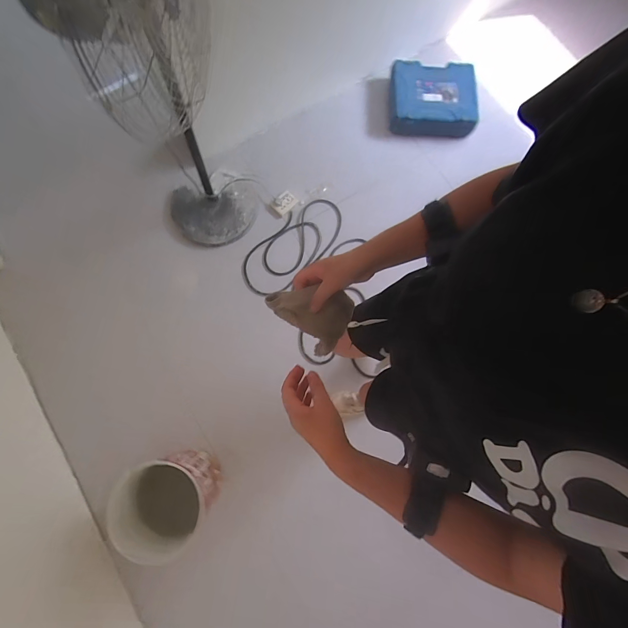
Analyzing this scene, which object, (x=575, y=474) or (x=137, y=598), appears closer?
(x=575, y=474)

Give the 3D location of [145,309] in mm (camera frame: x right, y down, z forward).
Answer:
(-761, -22, 1526)

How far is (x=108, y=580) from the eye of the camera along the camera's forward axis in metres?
1.208

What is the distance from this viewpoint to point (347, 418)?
137.0 centimetres

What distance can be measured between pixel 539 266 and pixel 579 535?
0.248 meters

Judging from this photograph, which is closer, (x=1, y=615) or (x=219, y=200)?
(x=1, y=615)

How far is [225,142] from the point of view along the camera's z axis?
5.109ft

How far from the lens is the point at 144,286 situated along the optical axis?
150.0 cm

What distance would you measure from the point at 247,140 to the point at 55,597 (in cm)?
185.6

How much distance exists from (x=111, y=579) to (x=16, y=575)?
290mm

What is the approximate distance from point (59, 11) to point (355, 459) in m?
0.963

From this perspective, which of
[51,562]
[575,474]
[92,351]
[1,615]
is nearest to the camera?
[575,474]

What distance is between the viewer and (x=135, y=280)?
1479 millimetres

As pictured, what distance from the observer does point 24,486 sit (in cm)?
122.8

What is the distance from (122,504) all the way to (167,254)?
965 mm

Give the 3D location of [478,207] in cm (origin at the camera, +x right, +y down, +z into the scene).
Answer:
(20.6, -13.3, 42.2)

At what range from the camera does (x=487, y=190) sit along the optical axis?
1.399ft

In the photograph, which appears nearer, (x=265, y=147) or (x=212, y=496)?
(x=212, y=496)

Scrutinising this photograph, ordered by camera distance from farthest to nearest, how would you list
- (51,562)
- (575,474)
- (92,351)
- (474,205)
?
(92,351)
(51,562)
(474,205)
(575,474)

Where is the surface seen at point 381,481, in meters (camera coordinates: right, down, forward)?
(0.081, 0.201, 0.404)

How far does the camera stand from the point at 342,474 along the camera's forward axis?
1.356 feet

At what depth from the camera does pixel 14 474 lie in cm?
124.0

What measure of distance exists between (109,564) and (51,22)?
5.300 ft
